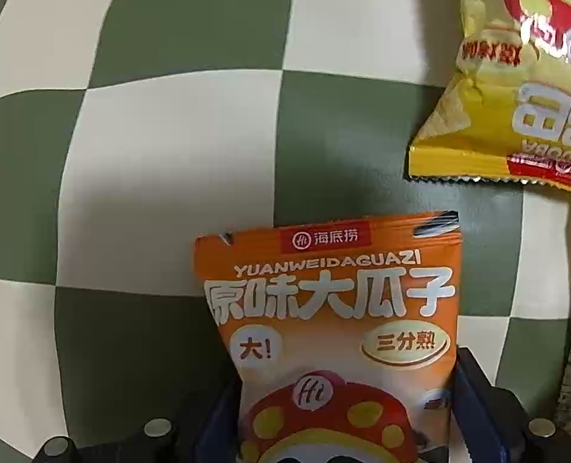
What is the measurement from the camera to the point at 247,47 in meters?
0.120

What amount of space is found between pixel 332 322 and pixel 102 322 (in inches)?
3.35

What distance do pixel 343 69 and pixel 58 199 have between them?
0.372 ft

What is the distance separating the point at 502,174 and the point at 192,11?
126mm

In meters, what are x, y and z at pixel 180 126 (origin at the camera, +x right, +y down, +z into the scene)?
(-0.036, -0.035, 0.120)

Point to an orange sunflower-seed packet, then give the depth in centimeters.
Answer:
(338, 390), 8.4 centimeters

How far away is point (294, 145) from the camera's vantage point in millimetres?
117

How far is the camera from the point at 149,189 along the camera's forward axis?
0.120 meters

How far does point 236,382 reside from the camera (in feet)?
0.308

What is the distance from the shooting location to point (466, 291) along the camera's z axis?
11.2cm

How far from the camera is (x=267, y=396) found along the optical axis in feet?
0.290

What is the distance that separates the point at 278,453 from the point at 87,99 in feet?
0.451

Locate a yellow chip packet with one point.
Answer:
(539,69)

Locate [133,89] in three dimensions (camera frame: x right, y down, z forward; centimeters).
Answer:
(-5.7, -5.2, 12.3)

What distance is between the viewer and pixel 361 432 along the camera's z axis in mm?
79

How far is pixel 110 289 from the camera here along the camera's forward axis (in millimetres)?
121

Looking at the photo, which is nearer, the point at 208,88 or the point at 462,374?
the point at 462,374

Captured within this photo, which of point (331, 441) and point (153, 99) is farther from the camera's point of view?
point (153, 99)
